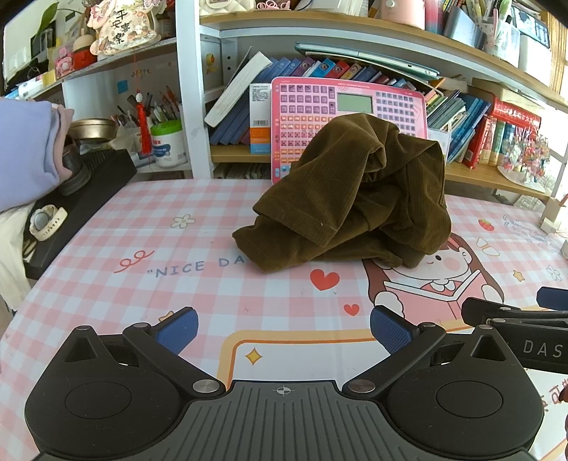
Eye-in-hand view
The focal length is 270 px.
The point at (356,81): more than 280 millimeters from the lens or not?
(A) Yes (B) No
(A) Yes
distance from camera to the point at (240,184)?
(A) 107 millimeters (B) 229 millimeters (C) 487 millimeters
(C) 487 millimeters
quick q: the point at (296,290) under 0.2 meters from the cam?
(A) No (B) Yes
(A) No
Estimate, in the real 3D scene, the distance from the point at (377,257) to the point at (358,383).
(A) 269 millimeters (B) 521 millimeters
(A) 269 millimeters
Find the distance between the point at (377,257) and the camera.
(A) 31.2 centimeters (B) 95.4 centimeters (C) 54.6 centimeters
(A) 31.2 centimeters
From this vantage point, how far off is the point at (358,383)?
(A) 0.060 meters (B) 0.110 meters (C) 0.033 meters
(A) 0.060 meters
